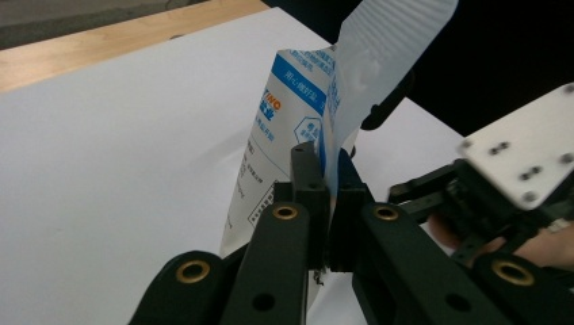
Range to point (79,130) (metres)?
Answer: Approx. 0.296 m
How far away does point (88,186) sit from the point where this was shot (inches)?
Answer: Approx. 10.5 in
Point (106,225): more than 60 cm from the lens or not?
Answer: No
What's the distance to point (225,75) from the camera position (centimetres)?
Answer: Approx. 41.8 cm
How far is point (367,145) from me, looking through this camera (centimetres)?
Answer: Approx. 42.4 cm
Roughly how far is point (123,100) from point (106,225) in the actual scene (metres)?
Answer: Approx. 0.154 m
